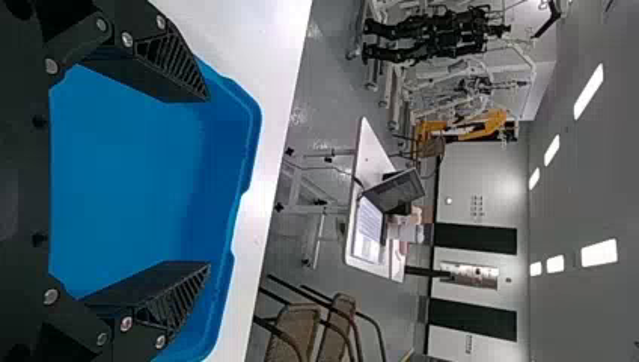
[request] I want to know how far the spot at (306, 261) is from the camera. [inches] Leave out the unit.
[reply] 95
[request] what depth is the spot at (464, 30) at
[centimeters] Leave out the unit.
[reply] 291
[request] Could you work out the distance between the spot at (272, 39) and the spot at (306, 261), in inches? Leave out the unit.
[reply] 79
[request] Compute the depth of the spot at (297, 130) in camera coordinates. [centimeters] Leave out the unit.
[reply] 232
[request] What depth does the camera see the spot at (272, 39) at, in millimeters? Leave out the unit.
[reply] 605
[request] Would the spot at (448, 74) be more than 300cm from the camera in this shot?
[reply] Yes
